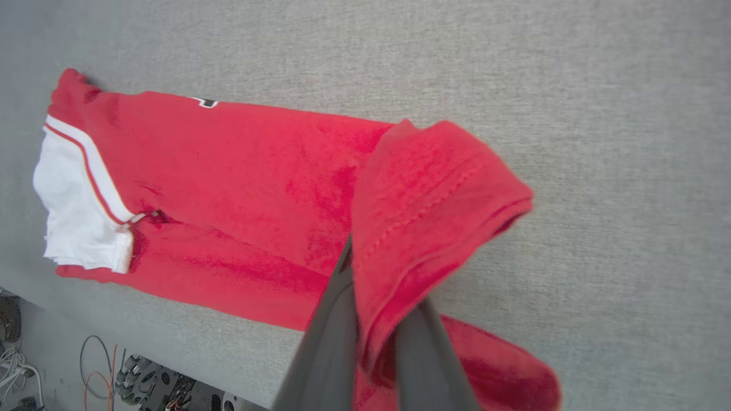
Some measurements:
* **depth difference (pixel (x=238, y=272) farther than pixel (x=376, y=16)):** 3.2 centimeters
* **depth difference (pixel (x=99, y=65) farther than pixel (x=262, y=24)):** 6.0 centimeters
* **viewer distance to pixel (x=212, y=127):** 18.4 centimeters
